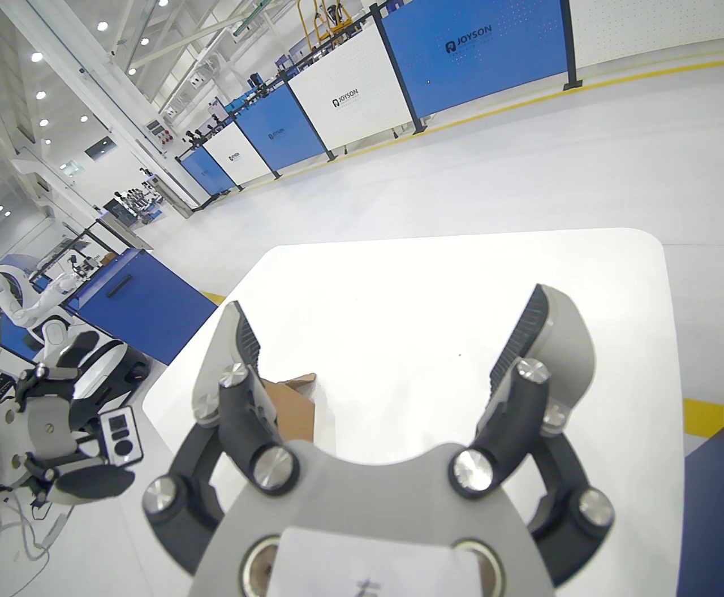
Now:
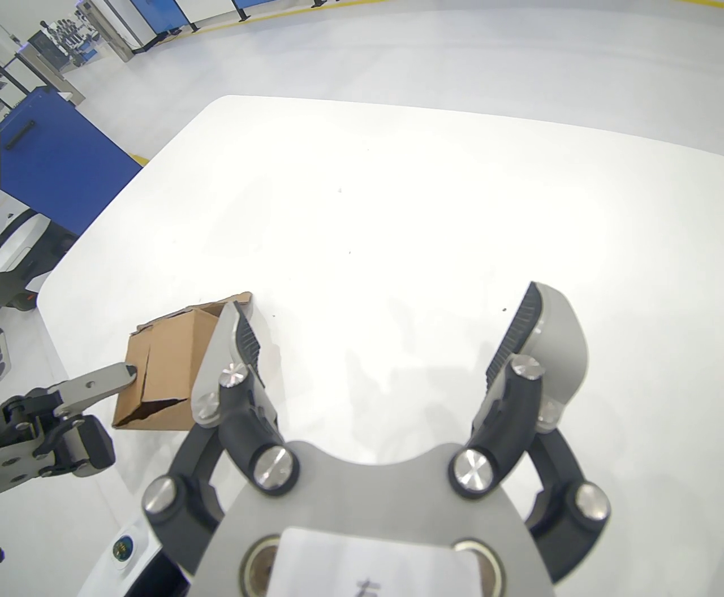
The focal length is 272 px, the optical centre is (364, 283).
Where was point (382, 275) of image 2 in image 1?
[390, 350]
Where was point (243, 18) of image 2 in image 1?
[277, 177]
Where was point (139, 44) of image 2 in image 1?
[197, 204]
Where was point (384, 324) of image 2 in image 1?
[394, 381]
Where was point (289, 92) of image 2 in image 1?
[317, 226]
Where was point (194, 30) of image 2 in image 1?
[240, 190]
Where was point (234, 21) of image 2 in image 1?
[270, 180]
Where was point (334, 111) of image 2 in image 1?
[350, 249]
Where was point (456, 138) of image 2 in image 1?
[428, 257]
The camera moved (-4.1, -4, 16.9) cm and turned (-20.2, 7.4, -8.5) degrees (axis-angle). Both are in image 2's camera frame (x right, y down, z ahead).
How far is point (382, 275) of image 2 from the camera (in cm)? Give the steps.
Match in image 1: (390, 350)
Lens distortion: small
With the camera's turn undone = (390, 350) rotated by (20.2, -7.4, 8.5) degrees = (351, 253)
Parallax in x = 351 - 382 = -31 px
Pixels from centre = 351 - 364 = -13 px
Depth = (focal length × move right - pixels from centre × move ahead) / parallax = (272 × (-4.1) - (-13) × 16.9) / (-31) = (-1115.2 - (-219.7)) / (-31) = -895.5 / (-31) = 28.9 cm
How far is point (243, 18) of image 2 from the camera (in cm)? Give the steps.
Match in image 1: (277, 177)
Lens distortion: too large to triangulate
Depth by eye ≈ 348.4 cm
